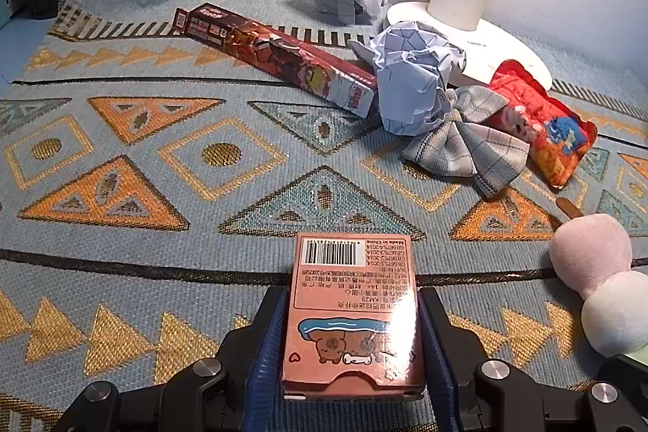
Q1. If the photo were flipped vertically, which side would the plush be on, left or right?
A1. right

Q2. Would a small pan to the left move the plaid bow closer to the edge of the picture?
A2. yes

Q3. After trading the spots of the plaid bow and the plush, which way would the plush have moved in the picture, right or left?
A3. left

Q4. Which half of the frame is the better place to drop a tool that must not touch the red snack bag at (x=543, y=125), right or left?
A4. left

